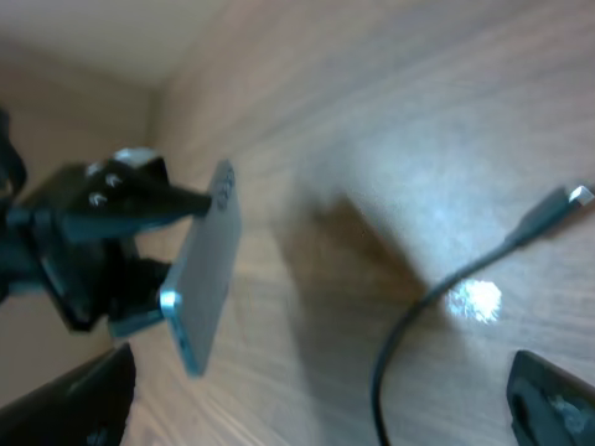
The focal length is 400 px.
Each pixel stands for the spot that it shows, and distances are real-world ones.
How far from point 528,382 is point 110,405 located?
0.089 meters

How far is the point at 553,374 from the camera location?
7.5 centimetres

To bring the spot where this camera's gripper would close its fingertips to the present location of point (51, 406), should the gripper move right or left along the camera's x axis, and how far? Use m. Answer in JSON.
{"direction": "left", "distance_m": 0.047}

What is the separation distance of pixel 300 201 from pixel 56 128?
689mm

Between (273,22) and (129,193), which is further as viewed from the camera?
(273,22)

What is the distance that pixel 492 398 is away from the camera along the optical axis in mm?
184

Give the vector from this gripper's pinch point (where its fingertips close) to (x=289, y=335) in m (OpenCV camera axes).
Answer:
(-0.012, 0.057, 0.236)

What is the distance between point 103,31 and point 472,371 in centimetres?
76.2

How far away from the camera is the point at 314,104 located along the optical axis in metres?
0.362

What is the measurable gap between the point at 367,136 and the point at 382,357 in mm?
154

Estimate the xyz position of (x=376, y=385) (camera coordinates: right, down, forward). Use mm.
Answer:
(49, 100, 245)

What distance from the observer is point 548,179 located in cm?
17.9

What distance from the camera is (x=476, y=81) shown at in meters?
0.222

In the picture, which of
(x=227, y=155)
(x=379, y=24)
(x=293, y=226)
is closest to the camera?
(x=379, y=24)

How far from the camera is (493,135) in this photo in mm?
207

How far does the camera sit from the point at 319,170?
338 millimetres

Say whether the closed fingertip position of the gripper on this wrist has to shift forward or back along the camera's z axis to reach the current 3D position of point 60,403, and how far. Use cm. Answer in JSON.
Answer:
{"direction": "back", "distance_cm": 2.4}

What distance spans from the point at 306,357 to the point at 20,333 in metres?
0.673

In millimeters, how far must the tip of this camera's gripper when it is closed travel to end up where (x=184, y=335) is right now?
133

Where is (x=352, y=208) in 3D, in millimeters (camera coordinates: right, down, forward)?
(41, -10, 292)

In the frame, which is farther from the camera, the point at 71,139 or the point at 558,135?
the point at 71,139

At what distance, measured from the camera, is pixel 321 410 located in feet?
0.929

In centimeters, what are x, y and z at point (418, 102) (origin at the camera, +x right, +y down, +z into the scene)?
(7.9, -7.9, 25.7)

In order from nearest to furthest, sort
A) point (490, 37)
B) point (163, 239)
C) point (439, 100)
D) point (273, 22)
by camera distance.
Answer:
point (490, 37)
point (439, 100)
point (273, 22)
point (163, 239)

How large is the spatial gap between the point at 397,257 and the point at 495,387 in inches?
3.59

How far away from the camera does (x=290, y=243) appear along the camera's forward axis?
353 mm

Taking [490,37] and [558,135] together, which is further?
[490,37]
